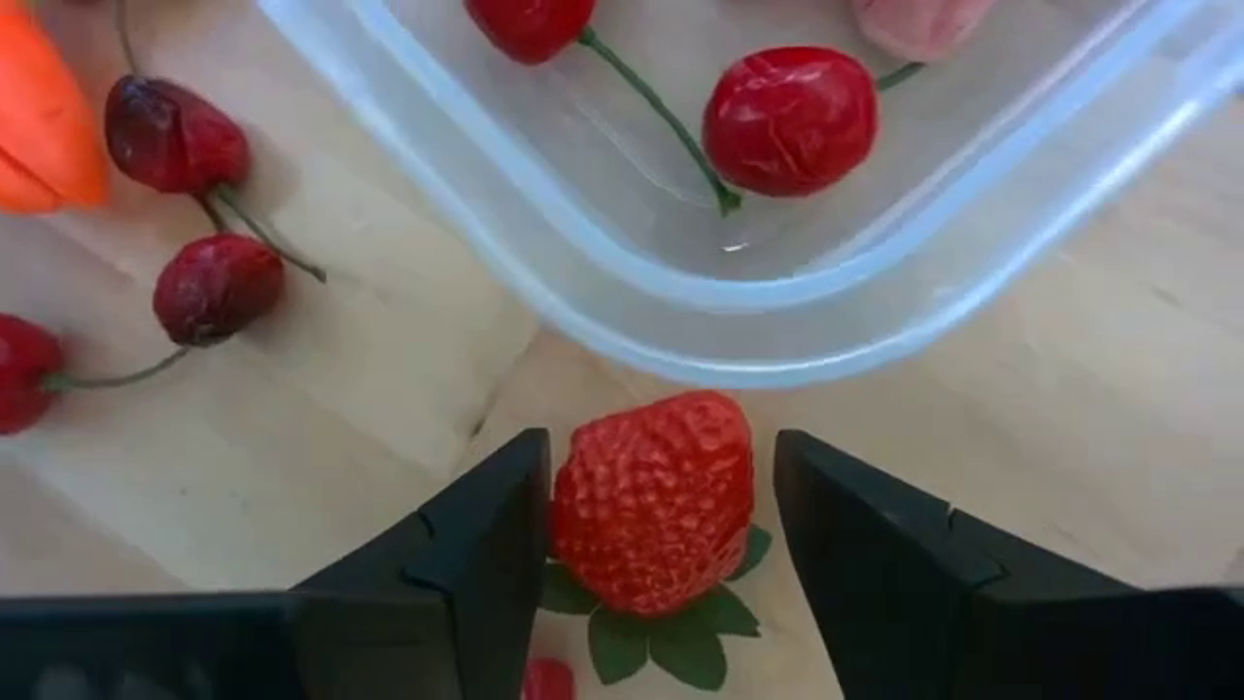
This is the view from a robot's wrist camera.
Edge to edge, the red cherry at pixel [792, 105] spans 2.9 centimeters.
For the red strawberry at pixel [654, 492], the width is 3.1 centimeters.
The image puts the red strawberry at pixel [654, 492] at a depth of 9.2 centimeters.
